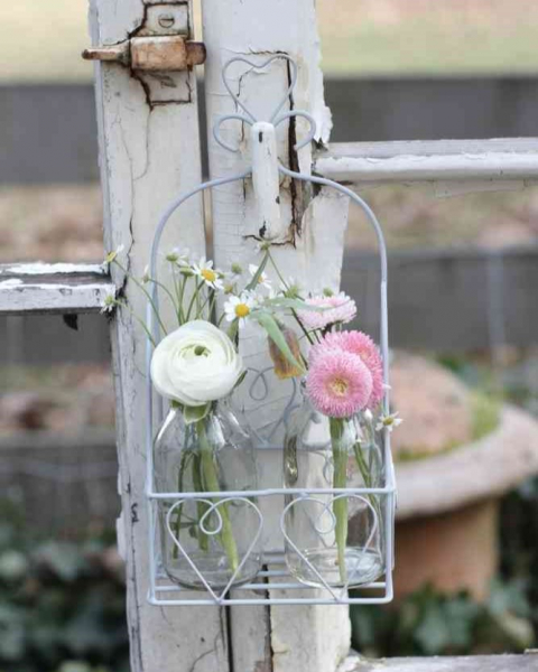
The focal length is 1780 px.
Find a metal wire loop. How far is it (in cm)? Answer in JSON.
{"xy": [260, 68], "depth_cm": 110.1}
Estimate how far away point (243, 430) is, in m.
1.11
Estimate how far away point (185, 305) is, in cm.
113.2
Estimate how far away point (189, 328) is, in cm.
106.5
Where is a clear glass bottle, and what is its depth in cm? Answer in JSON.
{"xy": [332, 516], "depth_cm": 111.8}
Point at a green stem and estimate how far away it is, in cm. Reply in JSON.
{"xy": [340, 484], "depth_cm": 108.9}
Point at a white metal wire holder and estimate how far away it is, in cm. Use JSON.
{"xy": [270, 560], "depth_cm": 114.9}
